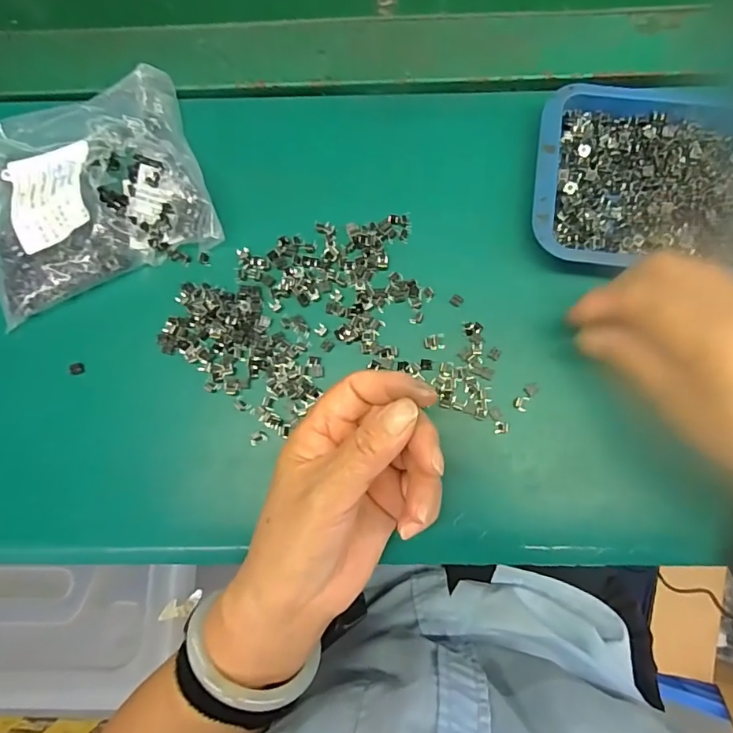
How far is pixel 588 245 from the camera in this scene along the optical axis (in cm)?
28.9

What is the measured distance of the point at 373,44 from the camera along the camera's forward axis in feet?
1.088

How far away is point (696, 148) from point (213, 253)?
12.31 inches

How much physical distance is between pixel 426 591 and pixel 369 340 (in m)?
0.236

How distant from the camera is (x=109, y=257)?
32.0 centimetres

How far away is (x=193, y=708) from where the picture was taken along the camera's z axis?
266 millimetres

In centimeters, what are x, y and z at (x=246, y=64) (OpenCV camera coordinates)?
(-8.2, -21.1, 34.5)

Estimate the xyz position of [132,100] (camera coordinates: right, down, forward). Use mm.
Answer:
(-149, -173, 328)

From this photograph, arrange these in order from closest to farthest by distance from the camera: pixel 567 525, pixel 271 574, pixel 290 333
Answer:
1. pixel 271 574
2. pixel 567 525
3. pixel 290 333

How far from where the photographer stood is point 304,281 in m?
0.310

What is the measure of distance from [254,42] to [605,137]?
24.8 cm

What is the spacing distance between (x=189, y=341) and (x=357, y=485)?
0.152m

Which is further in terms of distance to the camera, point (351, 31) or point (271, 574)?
point (351, 31)

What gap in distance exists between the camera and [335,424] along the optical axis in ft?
0.802

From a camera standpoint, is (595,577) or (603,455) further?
(595,577)

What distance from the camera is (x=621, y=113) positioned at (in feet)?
0.970

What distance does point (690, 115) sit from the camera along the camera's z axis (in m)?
0.288

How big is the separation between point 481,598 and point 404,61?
0.404 m

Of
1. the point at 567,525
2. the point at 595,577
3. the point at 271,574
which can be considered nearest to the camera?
the point at 271,574

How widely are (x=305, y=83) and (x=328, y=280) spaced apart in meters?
0.146

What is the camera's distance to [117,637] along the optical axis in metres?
0.649

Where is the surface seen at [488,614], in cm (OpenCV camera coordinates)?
(9.7, 19.3, 38.3)

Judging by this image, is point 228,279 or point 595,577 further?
point 595,577
